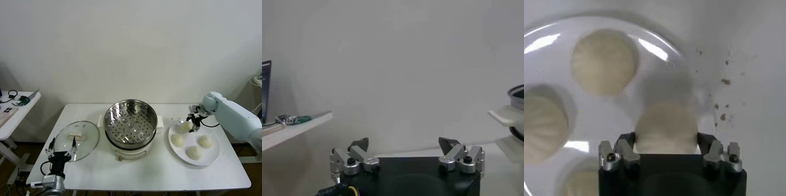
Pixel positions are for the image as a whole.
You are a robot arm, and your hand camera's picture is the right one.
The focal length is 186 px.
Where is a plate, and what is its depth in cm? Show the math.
Pixel: (548, 42)
Edge pixels: (545, 25), (596, 156)
Apparent size = sqrt((596 - 545)^2 + (156 - 25)^2) = 141 px
Real size: about 20.2 cm
Distance = focal length * real size / apparent size = 186 * 20.2 / 141 = 26.6 cm
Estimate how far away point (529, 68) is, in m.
0.250
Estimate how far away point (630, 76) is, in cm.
28.2
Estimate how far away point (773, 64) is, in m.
0.333
